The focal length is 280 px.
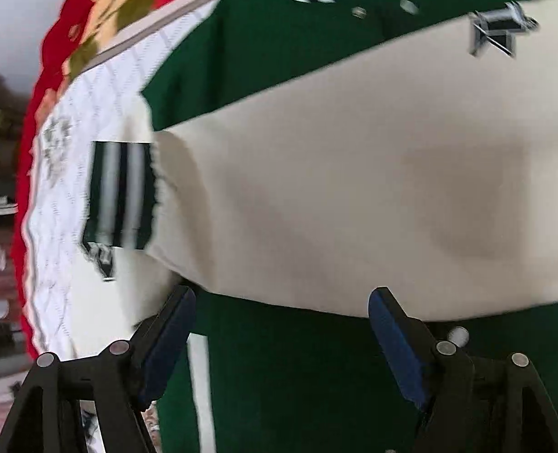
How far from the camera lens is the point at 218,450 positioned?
15.9cm

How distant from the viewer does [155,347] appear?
73 millimetres

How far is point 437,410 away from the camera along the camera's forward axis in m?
0.046

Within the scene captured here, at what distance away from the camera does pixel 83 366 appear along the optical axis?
0.059m

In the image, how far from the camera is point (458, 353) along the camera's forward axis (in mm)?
64

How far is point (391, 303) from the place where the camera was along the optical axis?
9.3 centimetres

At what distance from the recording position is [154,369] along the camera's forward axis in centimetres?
6.8

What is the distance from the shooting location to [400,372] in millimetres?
76

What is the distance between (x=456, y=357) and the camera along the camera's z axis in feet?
0.202
